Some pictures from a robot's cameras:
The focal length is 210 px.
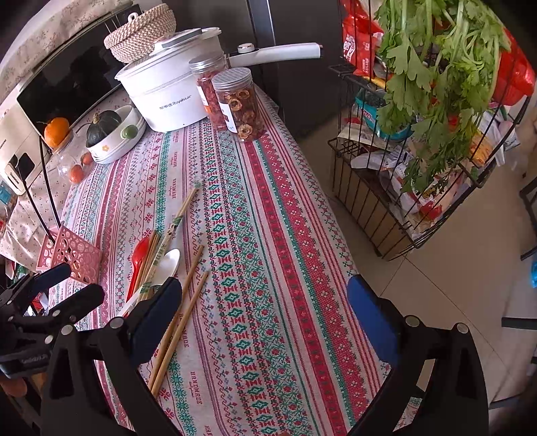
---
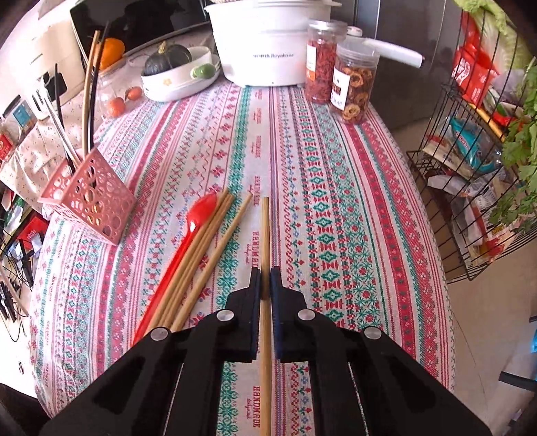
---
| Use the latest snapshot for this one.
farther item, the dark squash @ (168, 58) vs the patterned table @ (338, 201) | The dark squash |
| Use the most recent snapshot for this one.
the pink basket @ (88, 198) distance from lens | 16 centimetres |
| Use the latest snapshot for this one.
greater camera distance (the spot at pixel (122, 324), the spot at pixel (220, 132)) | The spot at pixel (220, 132) |
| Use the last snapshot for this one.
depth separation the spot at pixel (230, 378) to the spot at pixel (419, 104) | 50 centimetres |
